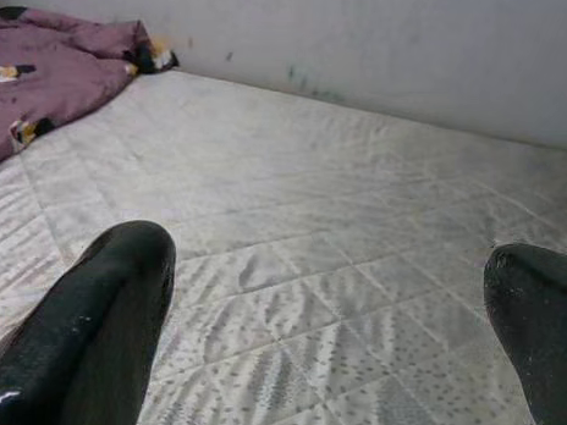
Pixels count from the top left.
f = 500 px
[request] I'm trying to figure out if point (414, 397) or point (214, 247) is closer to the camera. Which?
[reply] I'd say point (414, 397).
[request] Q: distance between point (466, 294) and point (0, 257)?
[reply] Approximately 0.645 m.
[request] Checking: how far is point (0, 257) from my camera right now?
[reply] That's 0.666 m.
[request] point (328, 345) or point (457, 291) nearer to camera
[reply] I'd say point (328, 345).
